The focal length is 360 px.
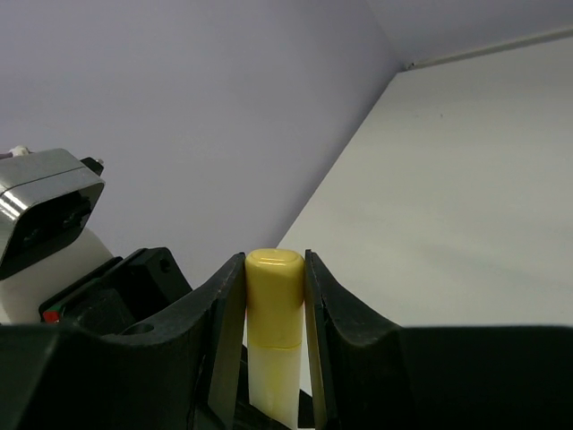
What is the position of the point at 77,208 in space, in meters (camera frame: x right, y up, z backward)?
(-0.089, 0.004, -0.149)

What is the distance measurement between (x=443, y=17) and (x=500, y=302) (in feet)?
1.745

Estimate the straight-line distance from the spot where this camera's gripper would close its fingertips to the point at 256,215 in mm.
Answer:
508

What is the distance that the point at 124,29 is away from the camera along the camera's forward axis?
1.614 feet

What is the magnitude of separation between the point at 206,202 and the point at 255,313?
480mm

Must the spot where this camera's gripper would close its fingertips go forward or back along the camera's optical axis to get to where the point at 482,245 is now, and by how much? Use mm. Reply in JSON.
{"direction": "forward", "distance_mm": 235}

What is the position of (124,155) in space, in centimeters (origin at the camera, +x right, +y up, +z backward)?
(-24.4, 9.2, -52.3)

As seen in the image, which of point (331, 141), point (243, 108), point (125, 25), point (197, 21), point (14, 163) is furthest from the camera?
point (331, 141)

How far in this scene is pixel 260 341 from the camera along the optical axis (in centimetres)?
14.8

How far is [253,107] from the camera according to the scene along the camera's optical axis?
0.610m

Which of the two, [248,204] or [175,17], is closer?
[175,17]

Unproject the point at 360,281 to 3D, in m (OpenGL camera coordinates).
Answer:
(0.096, -0.085, -0.472)

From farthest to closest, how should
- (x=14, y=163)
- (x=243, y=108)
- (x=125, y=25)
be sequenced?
(x=243, y=108) > (x=125, y=25) > (x=14, y=163)

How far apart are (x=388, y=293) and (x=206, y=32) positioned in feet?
1.539

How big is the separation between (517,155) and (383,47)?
1.372ft

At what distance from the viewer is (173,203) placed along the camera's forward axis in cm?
57.4

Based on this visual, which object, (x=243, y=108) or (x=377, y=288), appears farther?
(x=243, y=108)

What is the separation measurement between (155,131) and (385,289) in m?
0.404

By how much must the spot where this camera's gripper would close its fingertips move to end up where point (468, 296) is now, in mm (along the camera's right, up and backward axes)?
(192, -62, -214)

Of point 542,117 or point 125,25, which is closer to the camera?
point 542,117

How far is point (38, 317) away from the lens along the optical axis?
0.475 feet

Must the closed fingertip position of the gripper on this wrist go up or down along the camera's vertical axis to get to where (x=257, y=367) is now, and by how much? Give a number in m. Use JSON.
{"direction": "down", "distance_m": 0.047}

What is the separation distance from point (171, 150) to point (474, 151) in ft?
1.445

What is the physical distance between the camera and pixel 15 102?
445 millimetres

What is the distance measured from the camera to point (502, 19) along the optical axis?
570 mm

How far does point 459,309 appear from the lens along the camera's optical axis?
14.21 inches

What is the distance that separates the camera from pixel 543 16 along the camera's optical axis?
528mm
